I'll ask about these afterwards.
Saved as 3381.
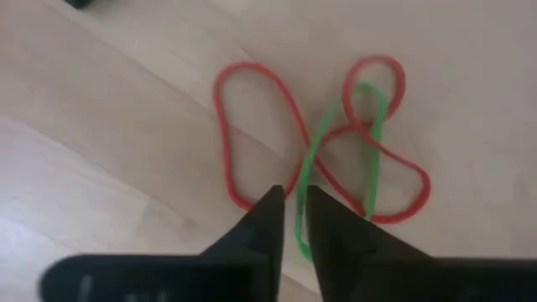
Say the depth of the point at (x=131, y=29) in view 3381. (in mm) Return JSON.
{"value_mm": 98}

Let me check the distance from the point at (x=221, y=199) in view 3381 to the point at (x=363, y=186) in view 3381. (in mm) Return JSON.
{"value_mm": 60}

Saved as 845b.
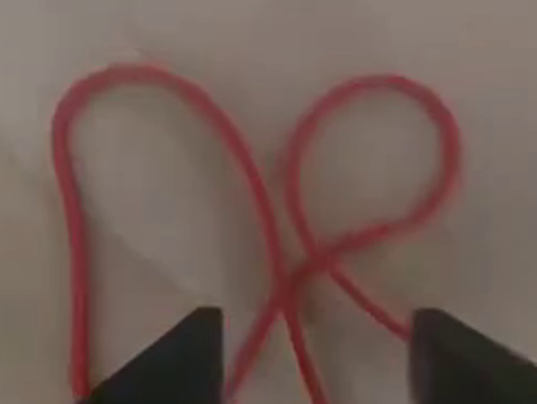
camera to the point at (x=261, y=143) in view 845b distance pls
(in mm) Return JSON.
{"value_mm": 112}

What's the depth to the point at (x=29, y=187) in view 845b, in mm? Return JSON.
{"value_mm": 111}

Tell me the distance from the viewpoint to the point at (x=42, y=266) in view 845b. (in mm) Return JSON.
{"value_mm": 113}

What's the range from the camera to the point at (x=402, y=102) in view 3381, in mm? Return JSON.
{"value_mm": 101}

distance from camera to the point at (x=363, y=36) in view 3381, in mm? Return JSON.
{"value_mm": 94}

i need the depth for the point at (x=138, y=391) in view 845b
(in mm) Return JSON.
{"value_mm": 75}

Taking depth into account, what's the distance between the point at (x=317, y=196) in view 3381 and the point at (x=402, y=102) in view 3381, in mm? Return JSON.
{"value_mm": 49}

